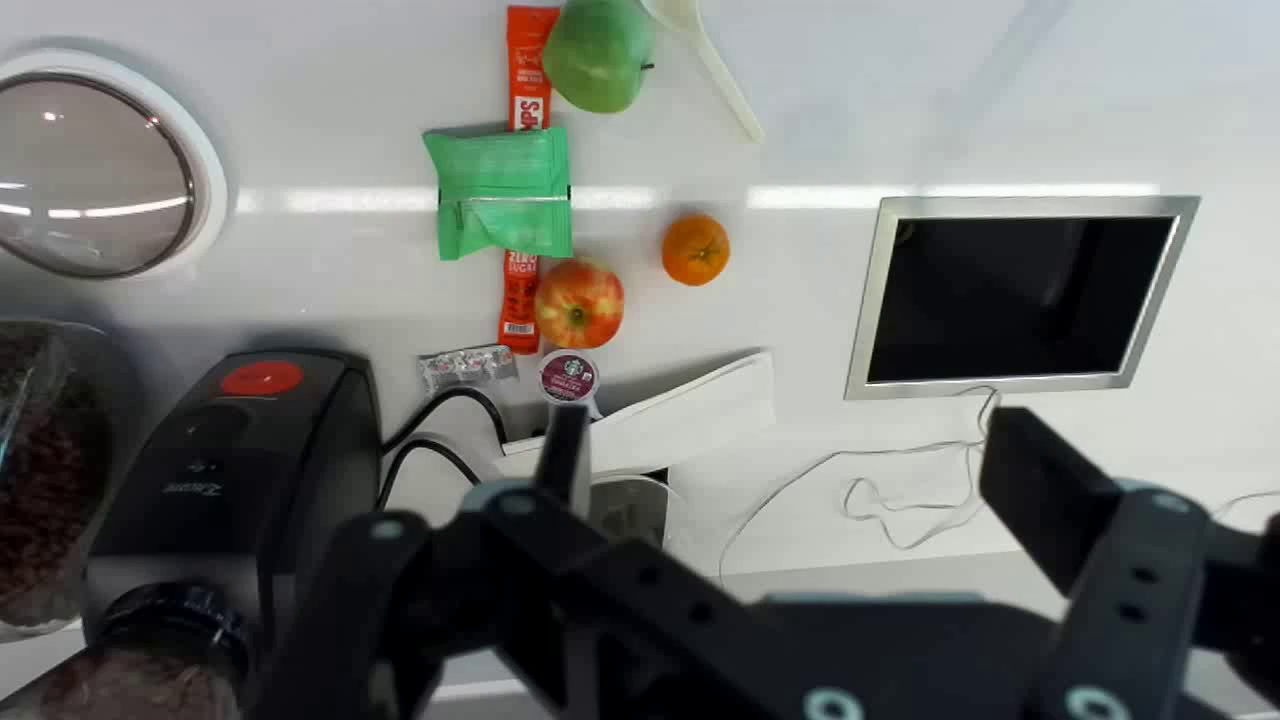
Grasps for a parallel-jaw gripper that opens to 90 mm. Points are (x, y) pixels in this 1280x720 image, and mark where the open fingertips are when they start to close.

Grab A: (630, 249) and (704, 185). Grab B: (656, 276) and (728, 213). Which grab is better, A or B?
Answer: B

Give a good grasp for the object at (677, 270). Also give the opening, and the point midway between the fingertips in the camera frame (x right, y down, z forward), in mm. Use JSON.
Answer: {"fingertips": [[651, 270], [732, 219]], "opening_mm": 73, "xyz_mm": [35, -91, 568]}

